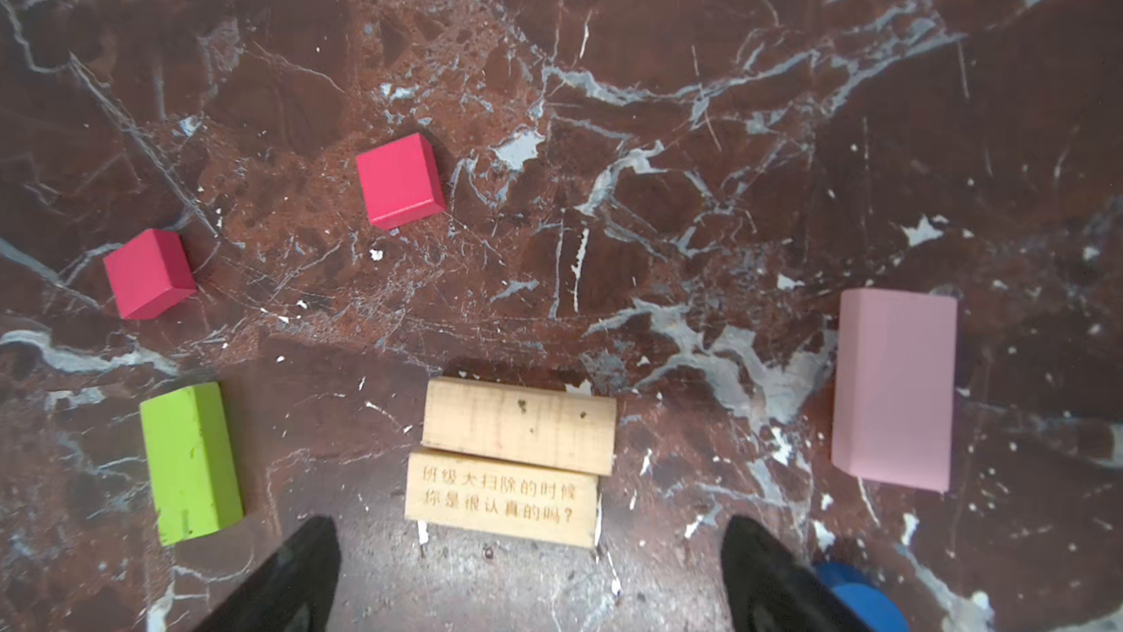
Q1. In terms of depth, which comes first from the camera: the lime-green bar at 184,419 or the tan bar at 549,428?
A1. The tan bar

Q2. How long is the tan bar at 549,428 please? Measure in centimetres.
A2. About 7.4 centimetres

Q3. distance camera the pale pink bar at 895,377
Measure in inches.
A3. About 6.1 inches

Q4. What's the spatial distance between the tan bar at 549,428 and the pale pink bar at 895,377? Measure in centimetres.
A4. About 12.0 centimetres

